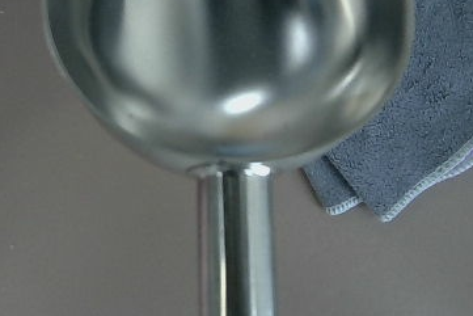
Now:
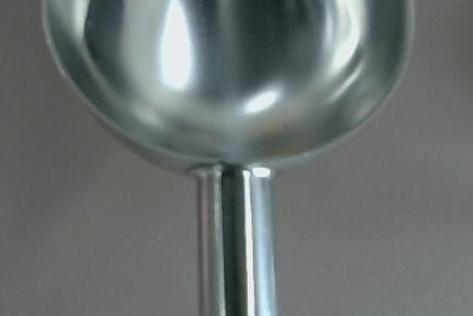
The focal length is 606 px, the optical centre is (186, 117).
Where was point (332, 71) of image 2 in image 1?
moved
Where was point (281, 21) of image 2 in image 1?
moved
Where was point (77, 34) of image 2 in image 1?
moved
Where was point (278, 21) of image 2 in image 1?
moved
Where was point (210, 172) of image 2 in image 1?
moved
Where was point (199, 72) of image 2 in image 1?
moved
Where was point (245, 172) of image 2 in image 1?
moved
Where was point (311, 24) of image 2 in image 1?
moved
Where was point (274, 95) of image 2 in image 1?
moved
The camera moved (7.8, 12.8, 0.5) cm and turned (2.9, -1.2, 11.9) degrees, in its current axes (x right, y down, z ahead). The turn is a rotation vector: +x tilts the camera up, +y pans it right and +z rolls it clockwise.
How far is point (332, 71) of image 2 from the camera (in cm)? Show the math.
Match in image 1: it moved, so can't triangulate
Estimated depth ≈ 11.6 cm
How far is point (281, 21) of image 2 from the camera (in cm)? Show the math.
Match in image 1: it moved, so can't triangulate
Estimated depth ≈ 11.4 cm
